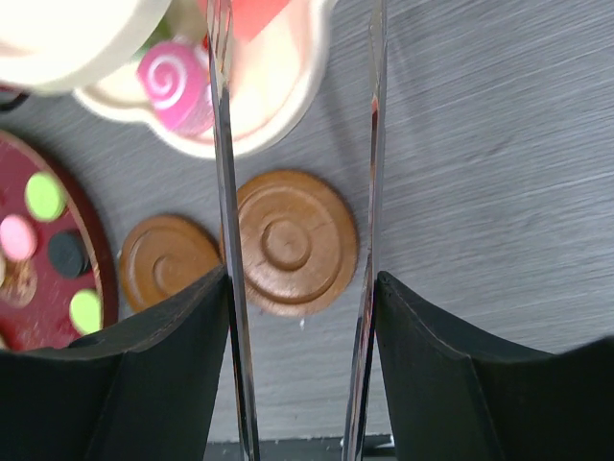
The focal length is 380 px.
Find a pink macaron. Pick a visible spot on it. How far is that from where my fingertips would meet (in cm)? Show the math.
Where the fingertips would meet: at (301, 275), depth ≈ 14.9 cm
Pink macaron: at (17, 235), depth ≈ 37.3 cm
Forward = object depth - fingertip depth = 37.3 - 14.9 = 22.4 cm
Right of the fingertips ≈ -28.9 cm
Down from the fingertips ≈ -1.2 cm
Distance = √(forward² + right² + down²) = √(22.4² + (-28.9)² + (-1.2)²) = 36.6 cm
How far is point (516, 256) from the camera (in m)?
0.23
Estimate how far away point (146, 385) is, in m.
0.07
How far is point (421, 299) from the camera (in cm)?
10.8
